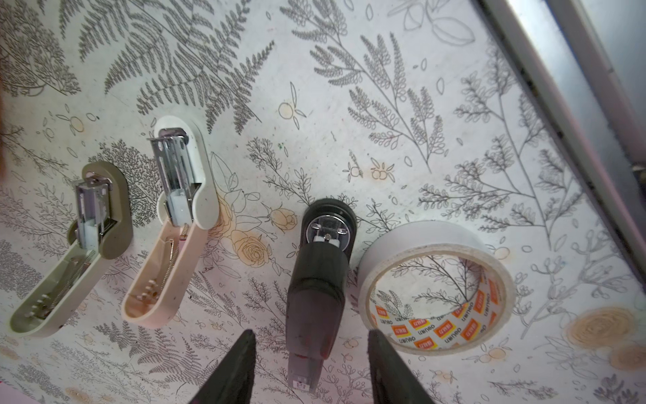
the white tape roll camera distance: 16.6 cm.
